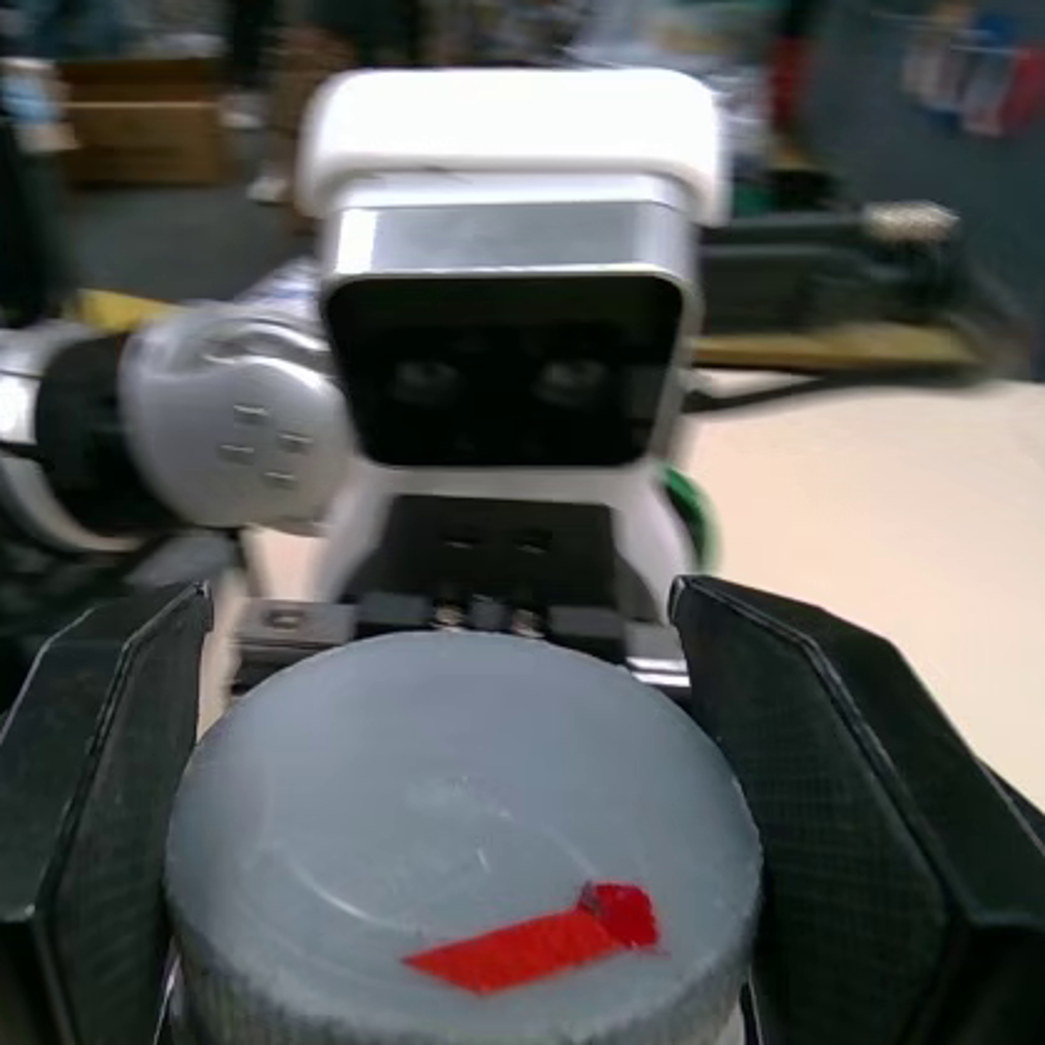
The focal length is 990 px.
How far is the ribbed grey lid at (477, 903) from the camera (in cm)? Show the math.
True size ≈ 4.4 cm
Edge pixels: (167, 903), (757, 903)
Size in the image = 757 - 167 = 590 px
Depth = focal length * true size / size in the image = 990 * 4.4 / 590 = 7.4 cm
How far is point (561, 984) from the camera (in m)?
0.065
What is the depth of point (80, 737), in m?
0.067
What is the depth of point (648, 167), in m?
0.108
